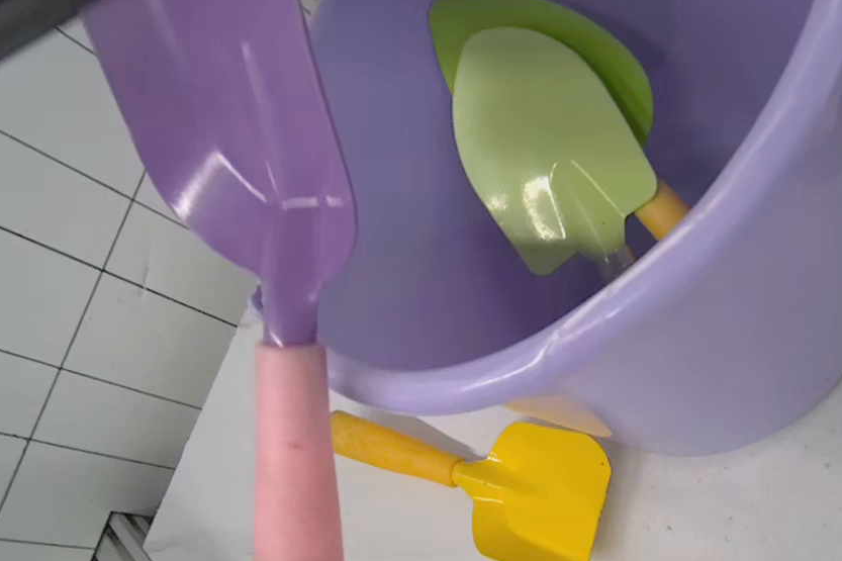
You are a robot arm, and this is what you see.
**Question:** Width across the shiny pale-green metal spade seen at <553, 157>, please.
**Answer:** Around 2.6 in, I'd say.

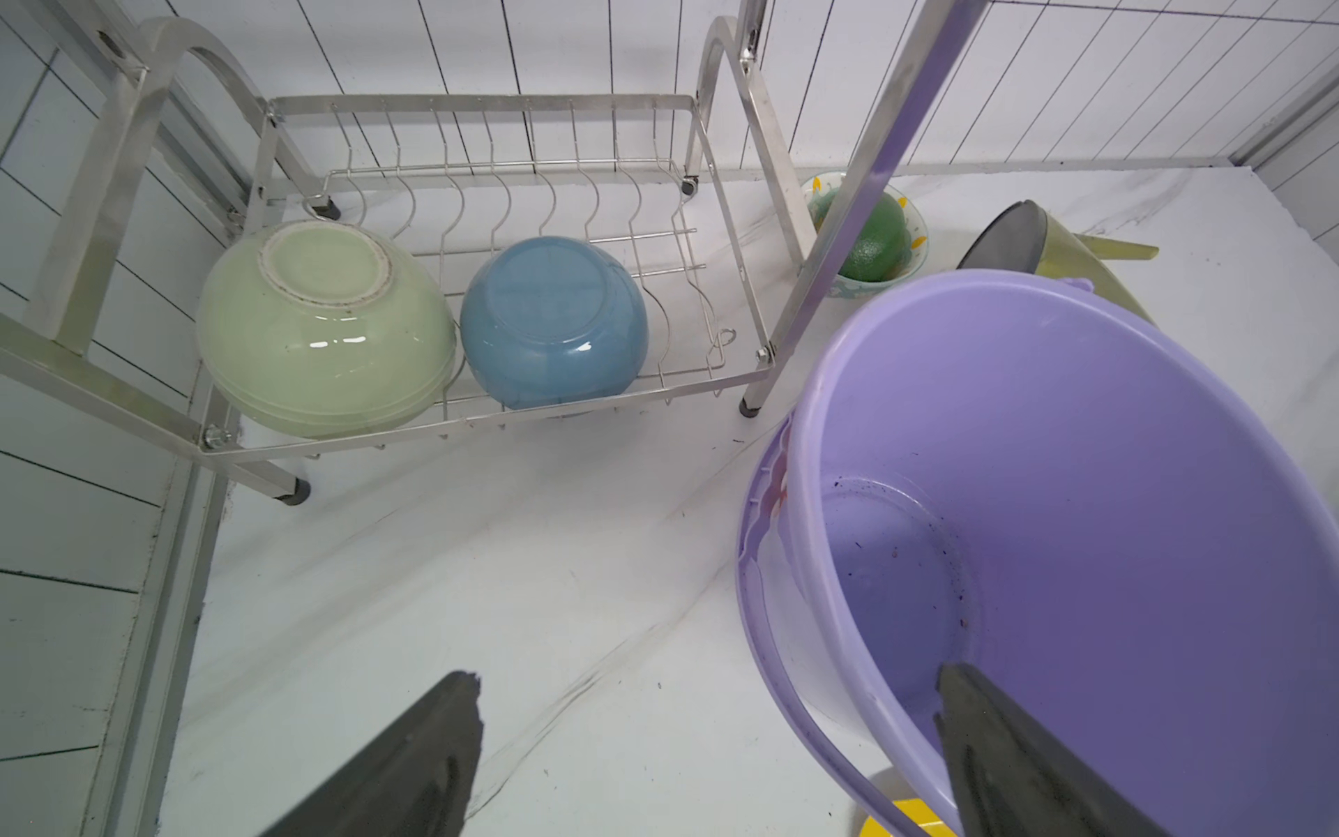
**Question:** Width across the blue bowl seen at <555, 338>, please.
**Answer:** Around 4.2 in, I'd say.

